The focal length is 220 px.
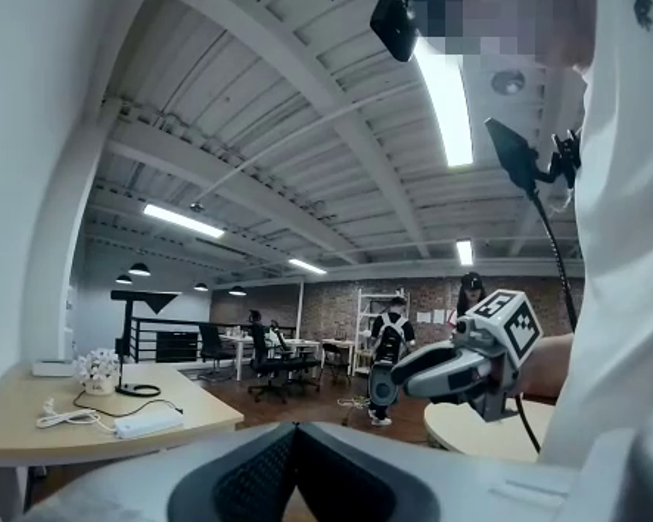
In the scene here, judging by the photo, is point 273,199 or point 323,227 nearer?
point 273,199

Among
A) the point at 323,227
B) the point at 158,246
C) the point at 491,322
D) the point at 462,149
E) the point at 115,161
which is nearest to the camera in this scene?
the point at 491,322

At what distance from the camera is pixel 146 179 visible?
102.12 inches

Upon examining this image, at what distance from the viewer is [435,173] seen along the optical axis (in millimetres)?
2569

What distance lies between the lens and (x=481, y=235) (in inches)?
146.21

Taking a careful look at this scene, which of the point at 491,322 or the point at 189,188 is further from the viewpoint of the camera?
the point at 189,188

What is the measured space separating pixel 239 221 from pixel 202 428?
392.5 centimetres

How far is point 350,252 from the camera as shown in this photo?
15.614 ft

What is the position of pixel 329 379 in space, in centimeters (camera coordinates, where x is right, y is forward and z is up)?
(11.4, 388.6, -225.0)

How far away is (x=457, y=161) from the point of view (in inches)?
67.73

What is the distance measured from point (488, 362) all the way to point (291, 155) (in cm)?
273.5

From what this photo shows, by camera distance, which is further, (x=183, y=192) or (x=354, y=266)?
(x=354, y=266)

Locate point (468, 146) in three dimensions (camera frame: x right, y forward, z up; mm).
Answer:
(1064, 1548, 877)

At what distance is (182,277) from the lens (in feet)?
15.980

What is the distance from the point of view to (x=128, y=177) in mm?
2492

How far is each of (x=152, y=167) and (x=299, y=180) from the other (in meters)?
2.002

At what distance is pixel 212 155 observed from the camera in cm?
234.5

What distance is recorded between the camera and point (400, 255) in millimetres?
4938

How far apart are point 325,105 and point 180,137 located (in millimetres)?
1628

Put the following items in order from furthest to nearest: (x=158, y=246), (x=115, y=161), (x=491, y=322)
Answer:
1. (x=158, y=246)
2. (x=115, y=161)
3. (x=491, y=322)

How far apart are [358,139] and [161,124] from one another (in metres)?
1.961

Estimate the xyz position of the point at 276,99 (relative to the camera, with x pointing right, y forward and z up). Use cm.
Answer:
(-39.1, 184.1, 148.2)

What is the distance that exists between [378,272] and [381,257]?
1.295ft
